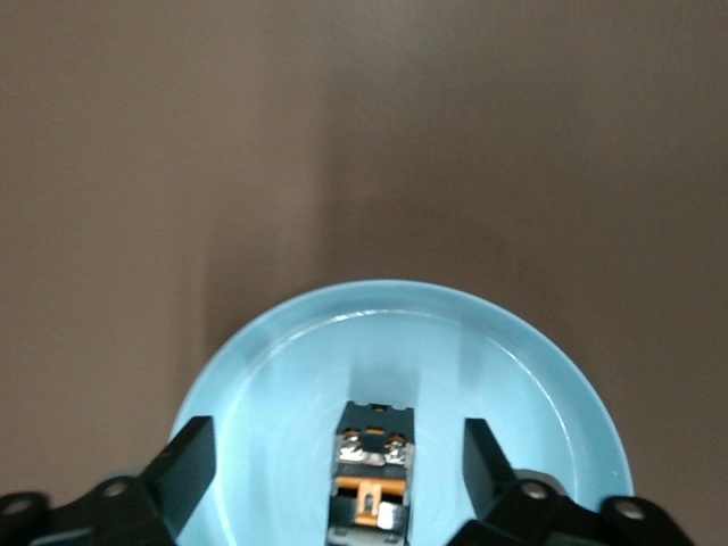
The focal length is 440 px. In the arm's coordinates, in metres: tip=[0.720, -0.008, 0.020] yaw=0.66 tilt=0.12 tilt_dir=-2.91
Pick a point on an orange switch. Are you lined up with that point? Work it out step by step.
Orange switch: at (370, 478)
Where the gripper would land: (339, 444)
Gap right in the image ≈ 0.012 m
Gap up in the image ≈ -0.007 m
Image right, in the arm's axes = (cos(yaw), sin(yaw)) = (cos(0.66), sin(0.66)) = (0.790, 0.613)
Image up, in the arm's axes = (-sin(yaw), cos(yaw)) = (-0.613, 0.790)
Move = gap right × image right + gap up × image up = 0.012 × (0.790, 0.613) + (-0.007) × (-0.613, 0.790) = (0.014, 0.002) m
New position = tip + move = (0.720, -0.008) + (0.014, 0.002) = (0.734, -0.006) m
Distance to move = √(0.014² + 0.002²) = 0.014 m
Lined up (within 0.02 m)? 0.014 < 0.02, so yes
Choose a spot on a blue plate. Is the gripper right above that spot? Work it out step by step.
Blue plate: at (273, 375)
Where the gripper would land: (339, 444)
Gap right in the image ≈ -0.032 m
Gap up in the image ≈ 0.020 m
Image right, in the arm's axes = (cos(yaw), sin(yaw)) = (cos(0.66), sin(0.66)) = (0.790, 0.613)
Image up, in the arm's axes = (-sin(yaw), cos(yaw)) = (-0.613, 0.790)
Move = gap right × image right + gap up × image up = -0.032 × (0.790, 0.613) + 0.020 × (-0.613, 0.790) = (-0.038, -0.004) m
New position = tip + move = (0.720, -0.008) + (-0.038, -0.004) = (0.682, -0.012) m
Distance to move = √((-0.038)² + (-0.004)²) = 0.038 m
Lined up (within 0.02 m)? 0.038 ≥ 0.02, so no
